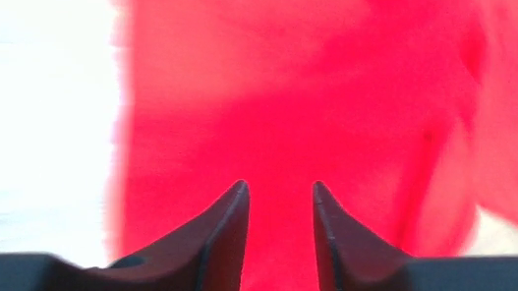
**gripper pushed 8 inches where it points... still short of the red cloth at (x=377, y=48)? Return a boolean.**
false

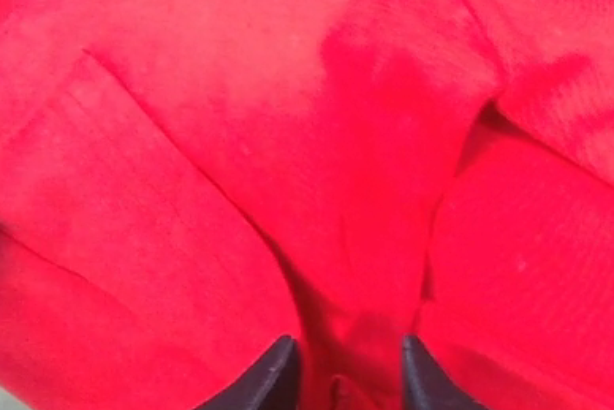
**gripper pushed 1.3 inches where it points... still short of the red cloth at (x=545, y=132)? Return a boolean.**
true

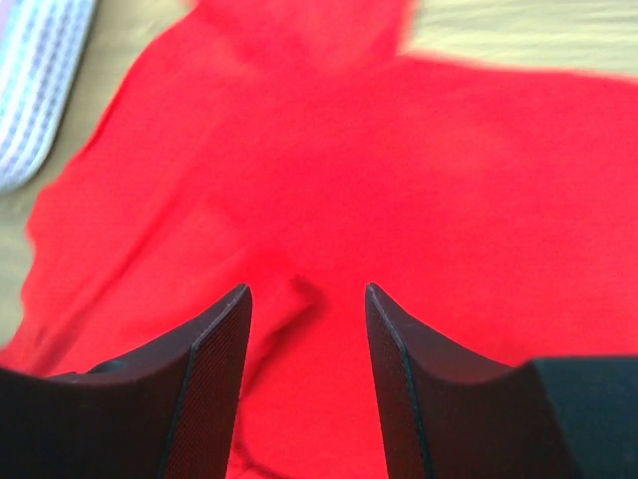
**gripper pushed 10 inches where it points... still short of the red cloth at (x=295, y=160)? Return a boolean.**
false

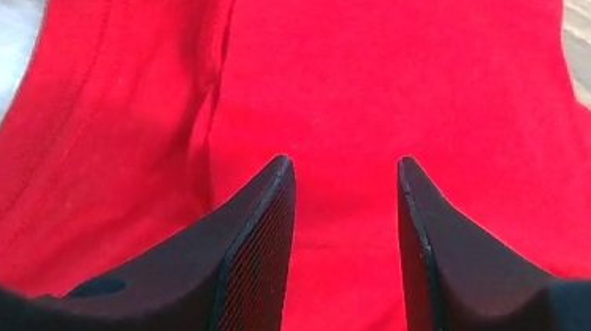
**gripper pushed 7 inches where it points... still short of the red cloth at (x=246, y=11)? Return a boolean.**
false

